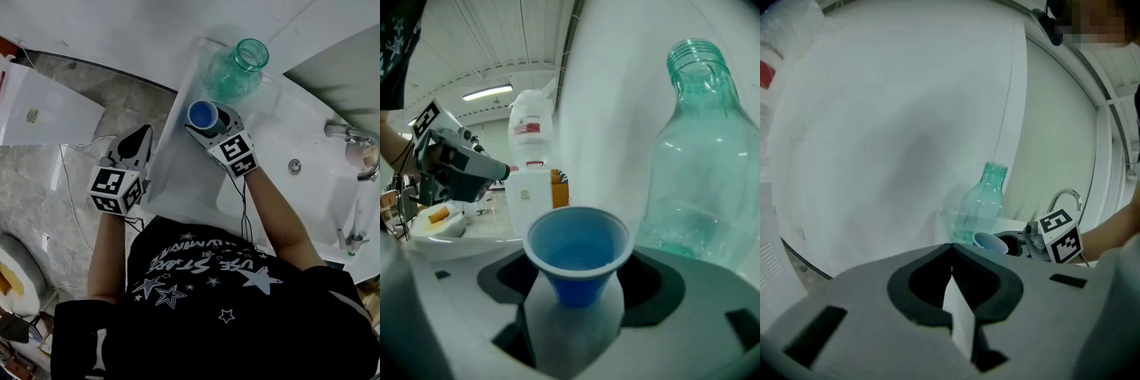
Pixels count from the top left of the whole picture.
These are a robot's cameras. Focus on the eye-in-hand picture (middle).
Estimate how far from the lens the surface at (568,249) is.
Approx. 11.4 cm.
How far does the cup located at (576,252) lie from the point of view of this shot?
Approx. 11.4 cm.
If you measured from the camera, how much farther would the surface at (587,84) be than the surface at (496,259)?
Approx. 55.0 cm.
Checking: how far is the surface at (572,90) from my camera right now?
Approx. 110.3 cm.
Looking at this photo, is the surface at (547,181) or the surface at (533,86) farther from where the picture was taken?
The surface at (533,86).
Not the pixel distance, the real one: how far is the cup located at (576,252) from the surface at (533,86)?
Approx. 363.6 cm.
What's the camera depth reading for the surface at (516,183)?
Approx. 62.6 cm.
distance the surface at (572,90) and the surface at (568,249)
Approx. 163.1 cm.
